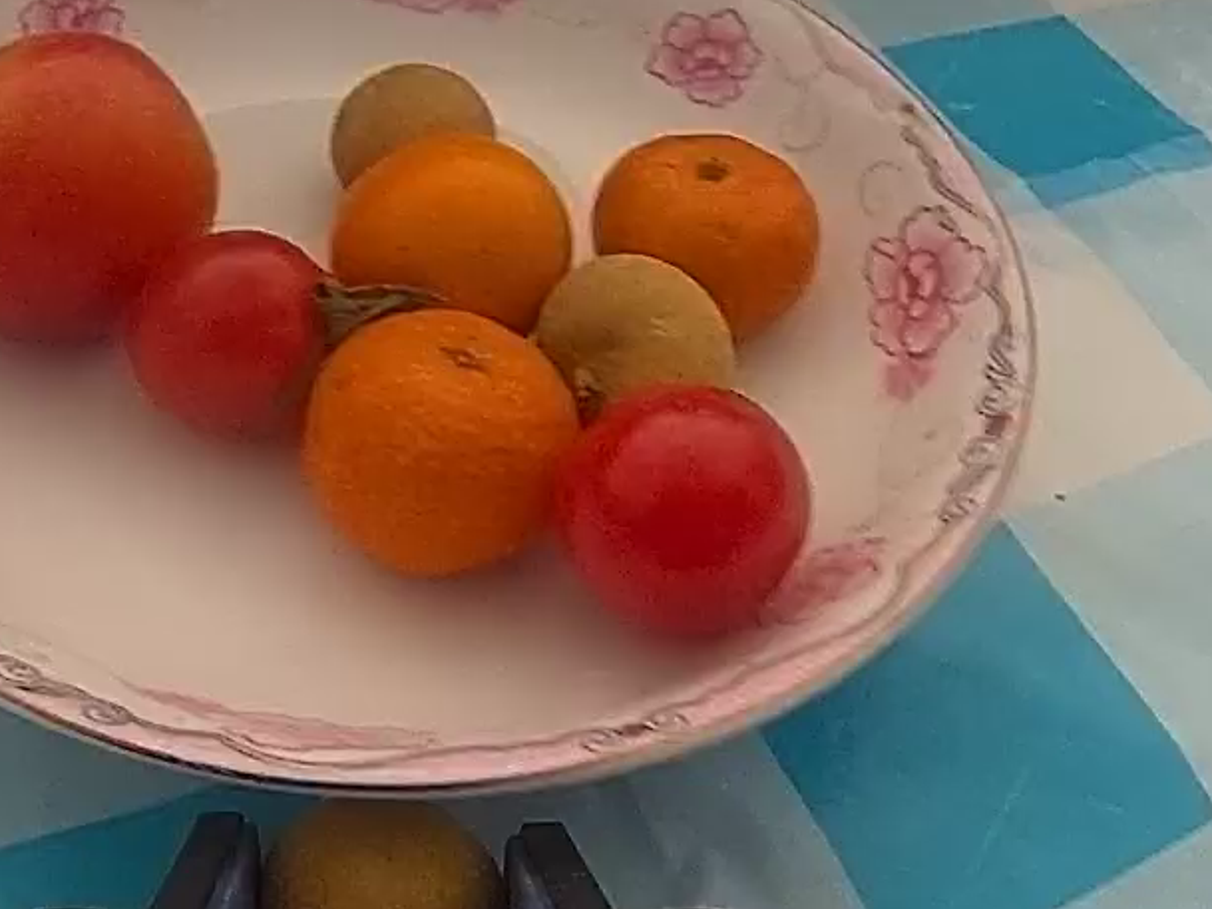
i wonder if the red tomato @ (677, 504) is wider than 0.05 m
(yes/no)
no
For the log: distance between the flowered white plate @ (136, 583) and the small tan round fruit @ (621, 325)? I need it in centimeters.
approximately 7.0 cm
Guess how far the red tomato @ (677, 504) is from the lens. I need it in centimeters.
approximately 16.1 cm
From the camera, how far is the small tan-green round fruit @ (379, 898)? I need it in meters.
approximately 0.145 m
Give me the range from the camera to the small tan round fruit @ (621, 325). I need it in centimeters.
approximately 18.8 cm
